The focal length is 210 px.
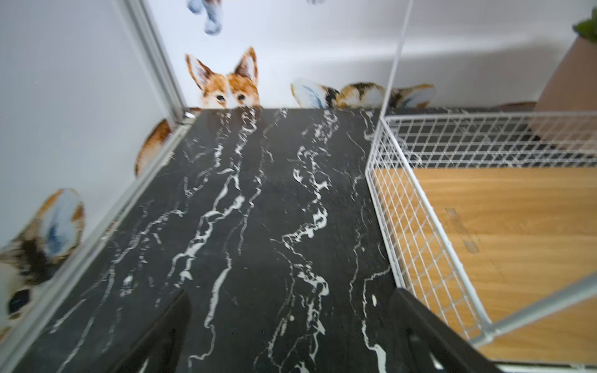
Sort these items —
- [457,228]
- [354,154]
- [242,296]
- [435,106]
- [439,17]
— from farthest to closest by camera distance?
[435,106]
[439,17]
[354,154]
[457,228]
[242,296]

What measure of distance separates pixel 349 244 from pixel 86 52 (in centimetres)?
43.5

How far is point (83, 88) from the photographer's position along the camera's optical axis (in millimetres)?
299

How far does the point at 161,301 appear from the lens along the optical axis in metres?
0.193

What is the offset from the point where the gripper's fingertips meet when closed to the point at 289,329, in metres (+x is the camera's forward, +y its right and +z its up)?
(0.077, -0.002, -0.064)

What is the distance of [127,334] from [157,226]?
10.3 cm

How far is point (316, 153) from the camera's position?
328 mm

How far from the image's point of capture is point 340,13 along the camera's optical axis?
1.145 ft

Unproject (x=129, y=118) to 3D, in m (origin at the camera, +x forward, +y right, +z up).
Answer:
(0.373, -0.291, 0.107)

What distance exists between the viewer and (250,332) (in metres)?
0.173

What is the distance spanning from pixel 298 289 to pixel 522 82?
1.806ft

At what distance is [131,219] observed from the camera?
258 mm

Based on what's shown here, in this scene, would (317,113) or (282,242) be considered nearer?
(282,242)

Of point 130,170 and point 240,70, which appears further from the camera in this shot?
point 240,70

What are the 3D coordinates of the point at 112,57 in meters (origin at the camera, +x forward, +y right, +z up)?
(0.337, -0.291, 0.189)

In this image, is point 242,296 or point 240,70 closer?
point 242,296

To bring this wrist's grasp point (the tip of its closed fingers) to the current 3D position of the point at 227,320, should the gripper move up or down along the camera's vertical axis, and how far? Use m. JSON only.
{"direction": "down", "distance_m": 0.061}

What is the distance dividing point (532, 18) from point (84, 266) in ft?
2.291

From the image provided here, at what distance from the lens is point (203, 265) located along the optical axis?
214 millimetres

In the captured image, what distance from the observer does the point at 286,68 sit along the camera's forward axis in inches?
16.23

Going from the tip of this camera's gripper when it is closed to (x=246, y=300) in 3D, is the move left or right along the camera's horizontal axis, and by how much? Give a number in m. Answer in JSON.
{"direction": "left", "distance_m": 0.041}

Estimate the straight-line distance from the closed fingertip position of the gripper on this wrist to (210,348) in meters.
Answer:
0.122

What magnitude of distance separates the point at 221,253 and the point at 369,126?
12.12 inches

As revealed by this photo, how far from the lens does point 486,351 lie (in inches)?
5.81

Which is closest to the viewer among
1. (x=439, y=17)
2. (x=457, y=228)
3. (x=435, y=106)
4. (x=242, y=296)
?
(x=242, y=296)

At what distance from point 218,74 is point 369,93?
0.312m

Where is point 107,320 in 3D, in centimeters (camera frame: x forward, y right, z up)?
(18.4, -16.3, -11.4)
